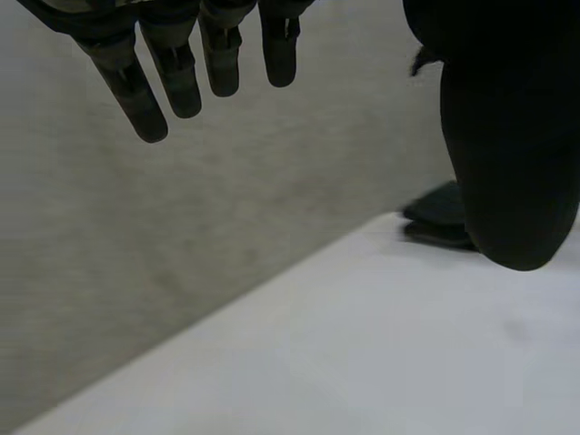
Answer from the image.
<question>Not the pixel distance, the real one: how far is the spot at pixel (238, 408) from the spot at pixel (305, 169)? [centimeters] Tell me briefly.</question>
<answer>It comes to 57.2 centimetres.</answer>
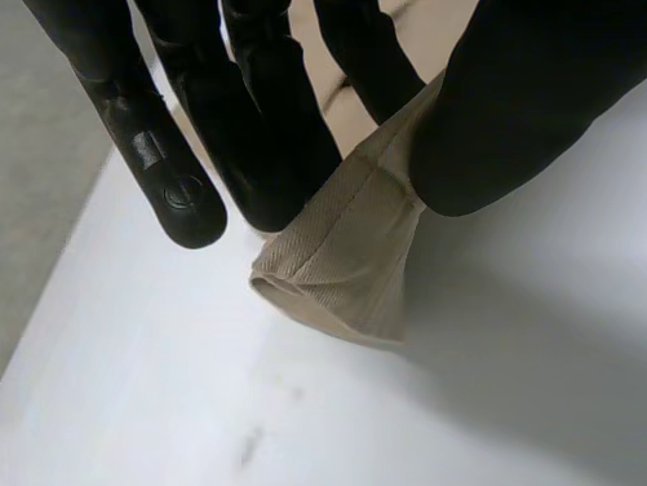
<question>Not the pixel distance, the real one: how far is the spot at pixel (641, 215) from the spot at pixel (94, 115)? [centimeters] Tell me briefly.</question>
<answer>It comes to 74.3 centimetres.</answer>
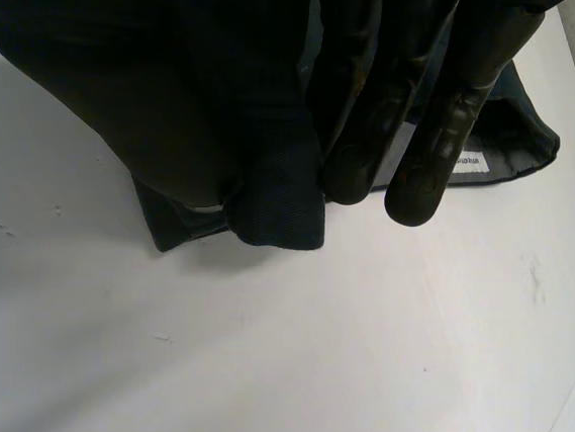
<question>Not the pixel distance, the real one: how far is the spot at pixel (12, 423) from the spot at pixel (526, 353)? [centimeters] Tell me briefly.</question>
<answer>It comes to 34.4 centimetres.</answer>
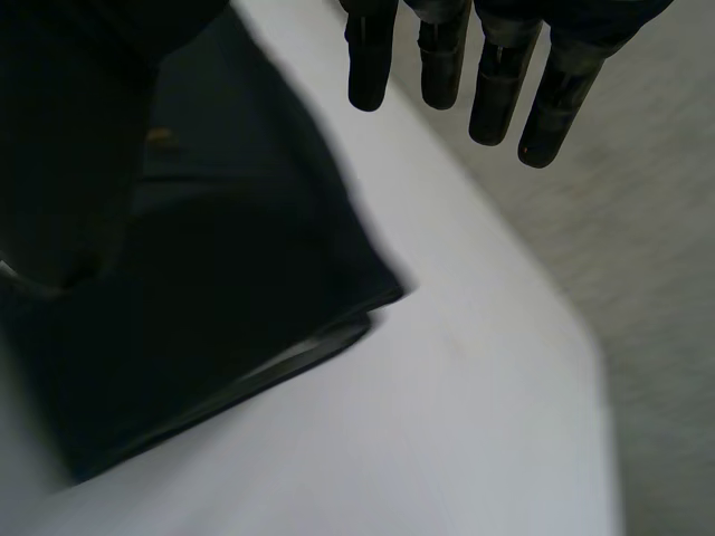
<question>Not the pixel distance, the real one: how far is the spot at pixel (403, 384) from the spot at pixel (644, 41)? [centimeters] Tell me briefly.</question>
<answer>It comes to 54.7 centimetres.</answer>
